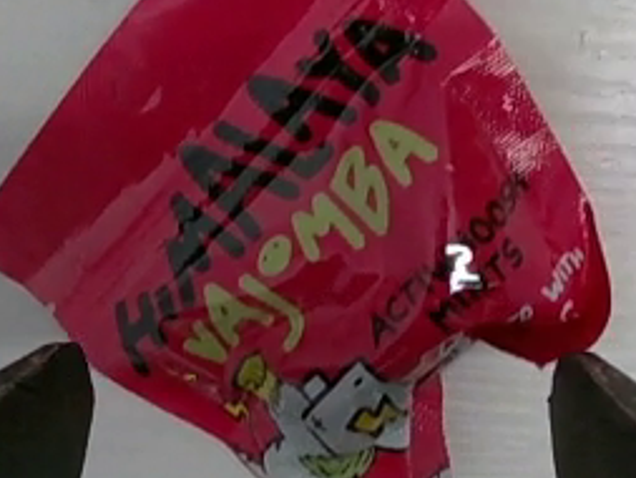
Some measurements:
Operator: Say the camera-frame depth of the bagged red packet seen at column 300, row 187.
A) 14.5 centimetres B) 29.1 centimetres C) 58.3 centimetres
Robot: A) 14.5 centimetres
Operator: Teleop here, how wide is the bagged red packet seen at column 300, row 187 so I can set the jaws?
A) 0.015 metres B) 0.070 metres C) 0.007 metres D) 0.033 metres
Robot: B) 0.070 metres
